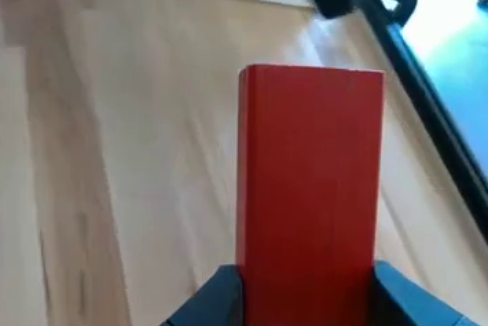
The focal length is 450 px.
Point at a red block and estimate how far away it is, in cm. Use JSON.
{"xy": [311, 107], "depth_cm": 9.8}
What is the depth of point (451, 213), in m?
0.41
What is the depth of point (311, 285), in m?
0.10
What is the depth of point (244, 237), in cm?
9.9
